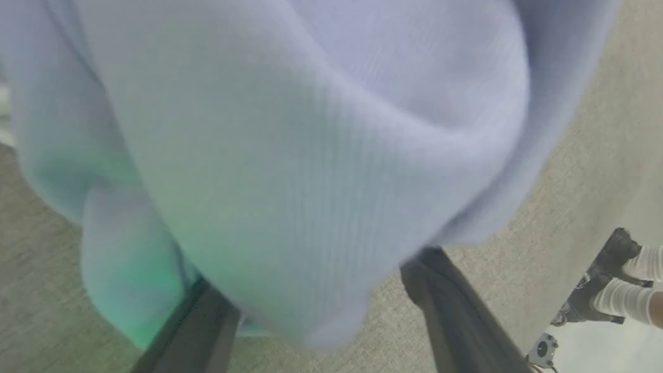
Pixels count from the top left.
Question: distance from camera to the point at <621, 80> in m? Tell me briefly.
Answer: Around 0.268 m.

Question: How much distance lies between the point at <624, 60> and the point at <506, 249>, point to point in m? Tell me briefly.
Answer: Close to 0.228 m.

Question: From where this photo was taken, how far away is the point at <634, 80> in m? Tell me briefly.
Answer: 0.277 m from the camera.

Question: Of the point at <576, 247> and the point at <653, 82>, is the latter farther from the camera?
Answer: Yep.

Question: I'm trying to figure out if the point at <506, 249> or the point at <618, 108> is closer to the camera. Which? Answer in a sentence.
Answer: The point at <506, 249> is in front.

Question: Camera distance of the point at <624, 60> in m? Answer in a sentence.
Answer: The depth is 0.271 m.

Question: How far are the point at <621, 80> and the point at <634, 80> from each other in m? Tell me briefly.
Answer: About 0.024 m apart.

